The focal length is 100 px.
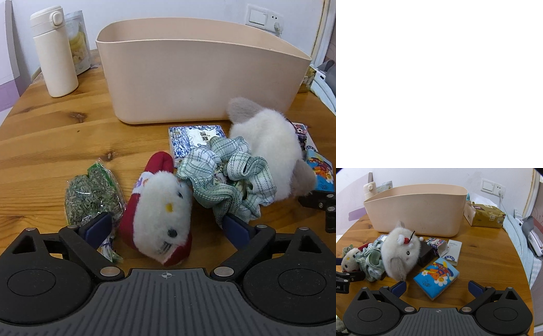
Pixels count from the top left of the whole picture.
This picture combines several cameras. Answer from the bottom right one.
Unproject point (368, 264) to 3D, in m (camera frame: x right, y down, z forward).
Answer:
(-0.123, 0.009, 0.139)

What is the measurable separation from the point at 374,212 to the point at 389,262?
169mm

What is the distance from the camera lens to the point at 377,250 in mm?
155

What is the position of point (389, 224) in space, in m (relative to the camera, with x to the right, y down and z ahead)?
(-0.133, -0.094, 0.225)

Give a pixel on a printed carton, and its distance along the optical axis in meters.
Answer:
(435, 244), 0.184 meters

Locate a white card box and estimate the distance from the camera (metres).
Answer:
(452, 252), 0.198 metres

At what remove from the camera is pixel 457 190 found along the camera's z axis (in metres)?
0.278

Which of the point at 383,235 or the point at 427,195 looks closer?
the point at 427,195

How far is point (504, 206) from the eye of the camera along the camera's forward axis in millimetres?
489

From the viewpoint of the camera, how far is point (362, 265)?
14.2 cm

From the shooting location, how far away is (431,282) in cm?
14.7

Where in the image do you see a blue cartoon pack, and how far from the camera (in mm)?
[437, 277], 152 mm

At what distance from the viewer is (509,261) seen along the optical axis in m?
0.206

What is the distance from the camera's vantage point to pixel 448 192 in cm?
29.8

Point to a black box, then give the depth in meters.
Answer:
(425,253), 0.174 meters

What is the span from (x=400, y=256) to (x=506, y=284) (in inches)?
8.39

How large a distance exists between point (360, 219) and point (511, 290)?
0.645 metres

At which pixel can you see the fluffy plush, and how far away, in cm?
(400,252), 14.1 cm

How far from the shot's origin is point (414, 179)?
0.461m

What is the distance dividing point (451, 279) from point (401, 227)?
0.426 ft

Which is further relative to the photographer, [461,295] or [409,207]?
[409,207]

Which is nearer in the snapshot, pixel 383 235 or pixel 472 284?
pixel 472 284

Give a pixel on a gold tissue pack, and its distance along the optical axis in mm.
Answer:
[484, 216], 261 mm
